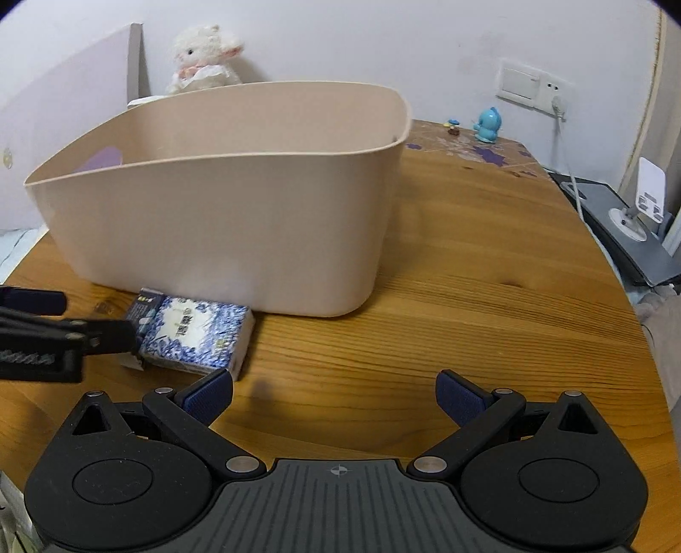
The Euclidean distance from the small blue figurine at <488, 123> to the wooden table at <490, 272> measures 15.7in.
The Euclidean distance from the wall socket at <533, 87> to point <407, 37> measures 10.6in.
The Euclidean distance from point <419, 100> to point <211, 178> measures 22.8in.
The Euclidean distance from point <426, 242> to point <189, 195> measures 8.1in.
The Euclidean distance from point <366, 346> to point <84, 228> measures 8.2in.
Of the wooden table at <490, 272> and the wall socket at <533, 87>, the camera is farther from the wall socket.
Depth-wise, the small blue figurine at <488, 123> exceeds point <211, 178> by 13.8in.
